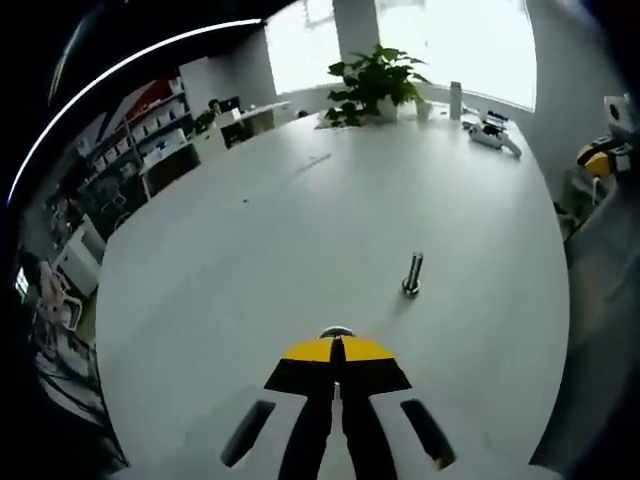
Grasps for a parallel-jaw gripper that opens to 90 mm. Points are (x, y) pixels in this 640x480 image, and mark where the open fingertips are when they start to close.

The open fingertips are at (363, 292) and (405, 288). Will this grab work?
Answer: No

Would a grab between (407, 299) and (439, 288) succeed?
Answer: No

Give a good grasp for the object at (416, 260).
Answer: [[397, 281], [427, 270]]

